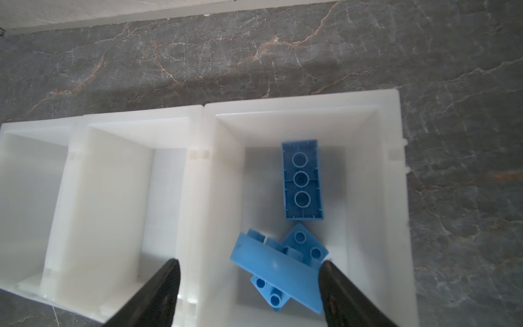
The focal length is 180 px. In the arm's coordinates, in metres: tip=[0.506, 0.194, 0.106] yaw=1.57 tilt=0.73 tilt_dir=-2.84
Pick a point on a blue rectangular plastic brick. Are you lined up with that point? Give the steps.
Blue rectangular plastic brick: at (302, 193)
Going straight down, the gripper lands at: (260, 253)
Gap right in the image: about 0.030 m
Gap up in the image: about 0.039 m
Image right, in the arm's axes = (cos(yaw), sin(yaw)) = (cos(1.57), sin(1.57)) = (0.001, 1.000)
Image up, in the arm's axes = (-sin(yaw), cos(yaw)) = (-1.000, 0.001)
Move = gap right * image right + gap up * image up = 0.030 * (0.001, 1.000) + 0.039 * (-1.000, 0.001) = (-0.039, 0.030) m
Target = tip + move = (0.506, 0.194) + (-0.039, 0.030) = (0.467, 0.224) m
Length of the move = sqrt((-0.039)^2 + 0.030^2) = 0.049 m
Lined up (within 0.02 m)? 0.049 >= 0.02, so no
